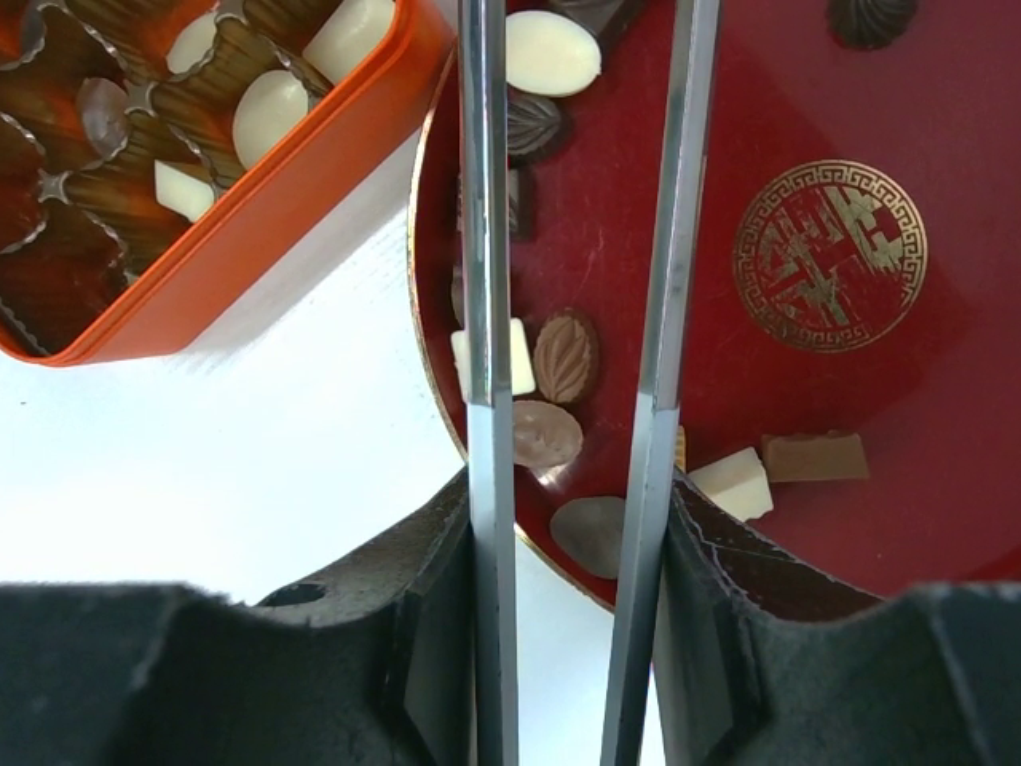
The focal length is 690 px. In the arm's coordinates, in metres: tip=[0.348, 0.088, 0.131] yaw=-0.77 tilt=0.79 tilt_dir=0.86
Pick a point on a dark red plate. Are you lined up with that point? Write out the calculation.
Dark red plate: pixel (977, 272)
Spot straight below the gripper: (591, 401)
Error right in the image ≈ 0.140 m
Error up in the image ≈ 0.048 m
Image right, in the arm's axes = (cos(yaw), sin(yaw)) = (cos(-0.77), sin(-0.77)) = (0.718, -0.696)
Image up, in the arm's axes = (-sin(yaw), cos(yaw)) = (0.696, 0.718)
Move = error right · image right + error up · image up = 0.140 · (0.718, -0.696) + 0.048 · (0.696, 0.718) = (0.134, -0.063) m
Target = tip + move = (0.348, 0.088) + (0.134, -0.063) = (0.482, 0.025) m
Length of the move = √(0.134² + (-0.063)²) = 0.148 m
Lined up (within 0.02 m)? 0.148 ≥ 0.02, so no
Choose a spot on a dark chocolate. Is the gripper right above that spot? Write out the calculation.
Dark chocolate: pixel (536, 118)
Spot straight below the gripper: (591, 401)
Error right in the image ≈ -0.020 m
Error up in the image ≈ 0.101 m
Image right, in the arm's axes = (cos(yaw), sin(yaw)) = (cos(-0.77), sin(-0.77)) = (0.718, -0.696)
Image up, in the arm's axes = (-sin(yaw), cos(yaw)) = (0.696, 0.718)
Move = error right · image right + error up · image up = -0.020 · (0.718, -0.696) + 0.101 · (0.696, 0.718) = (0.056, 0.086) m
Target = tip + move = (0.348, 0.088) + (0.056, 0.086) = (0.404, 0.174) m
Length of the move = √(0.056² + 0.086²) = 0.103 m
Lined up (within 0.02 m)? 0.103 ≥ 0.02, so no
